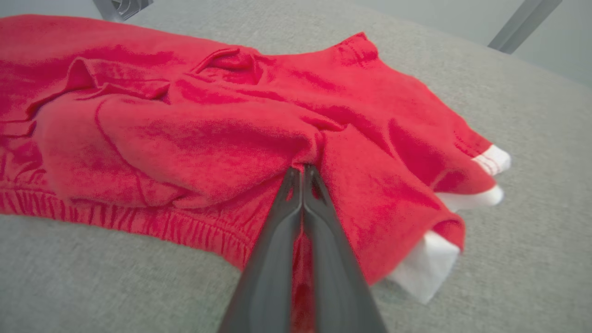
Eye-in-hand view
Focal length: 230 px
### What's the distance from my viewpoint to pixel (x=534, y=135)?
about 0.186 meters

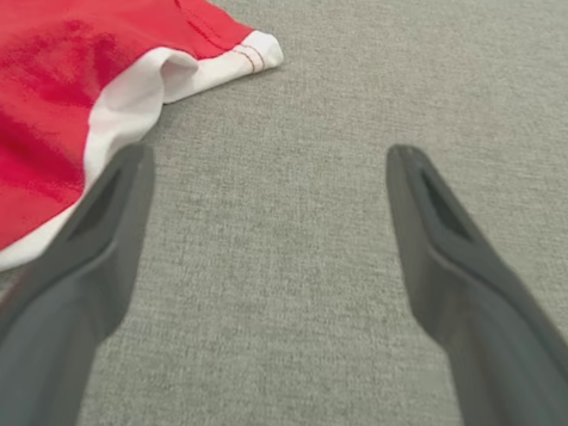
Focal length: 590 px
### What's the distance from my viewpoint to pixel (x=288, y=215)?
about 0.204 meters

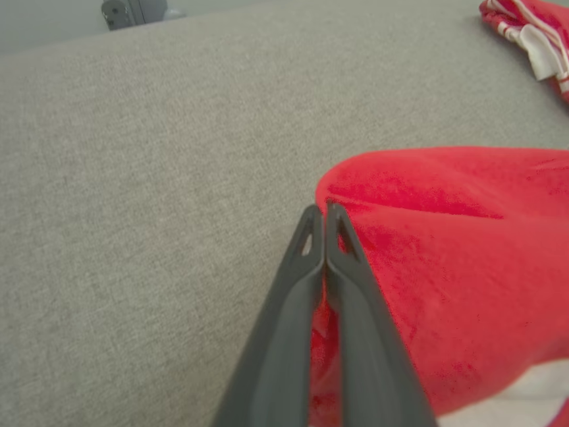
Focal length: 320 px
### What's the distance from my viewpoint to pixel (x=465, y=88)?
about 0.264 meters

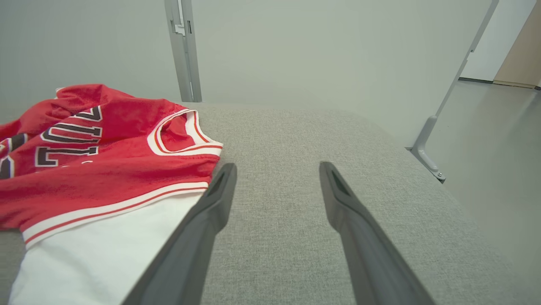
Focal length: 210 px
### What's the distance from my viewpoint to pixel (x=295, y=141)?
about 0.344 meters

